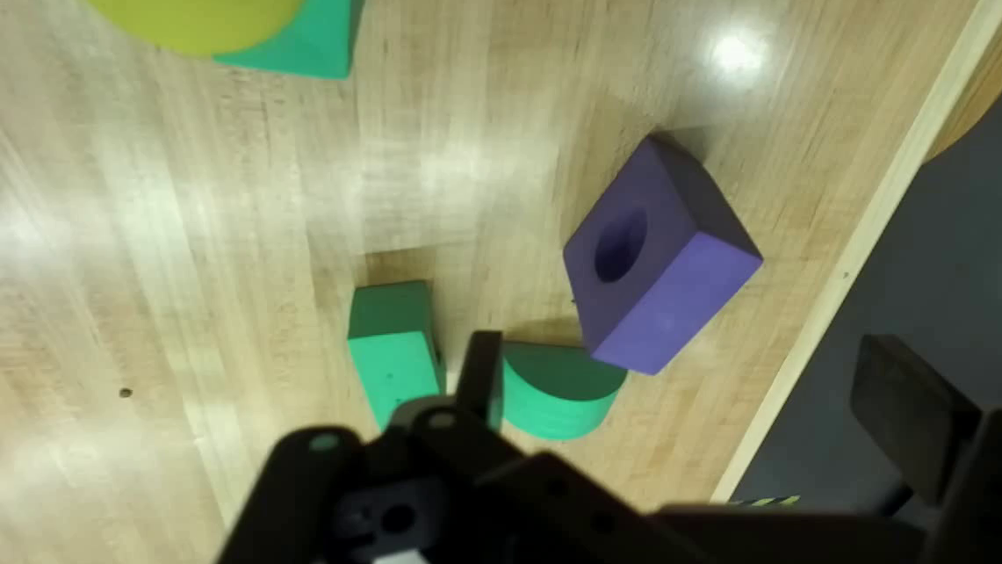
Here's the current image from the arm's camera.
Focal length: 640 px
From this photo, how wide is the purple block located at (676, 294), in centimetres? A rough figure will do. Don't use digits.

nine centimetres

